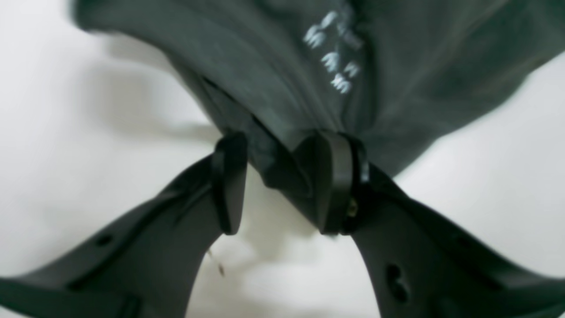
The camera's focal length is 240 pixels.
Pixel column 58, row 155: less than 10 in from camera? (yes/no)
Yes
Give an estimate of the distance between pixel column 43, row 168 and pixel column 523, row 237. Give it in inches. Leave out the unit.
11.9
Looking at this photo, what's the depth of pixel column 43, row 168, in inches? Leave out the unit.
5.6
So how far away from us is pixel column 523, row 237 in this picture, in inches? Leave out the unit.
6.0
